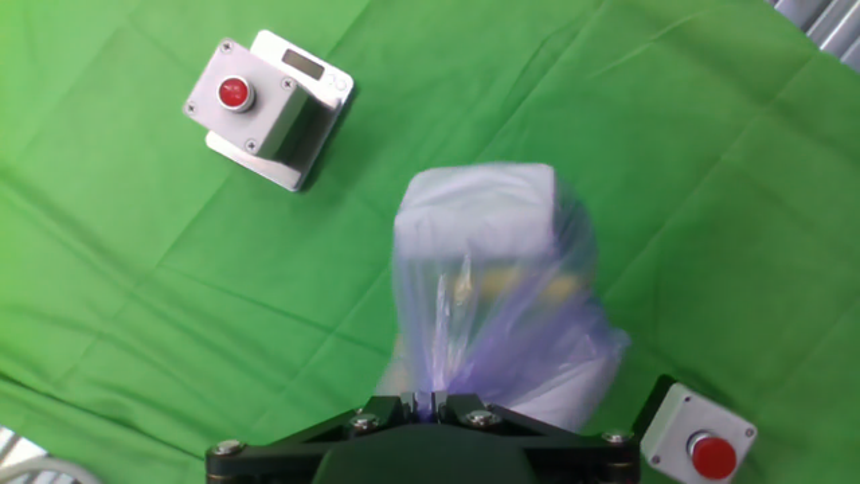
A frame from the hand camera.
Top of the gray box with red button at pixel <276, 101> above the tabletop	108 millimetres
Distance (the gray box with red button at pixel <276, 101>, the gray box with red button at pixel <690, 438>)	455 millimetres
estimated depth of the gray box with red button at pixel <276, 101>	510 millimetres
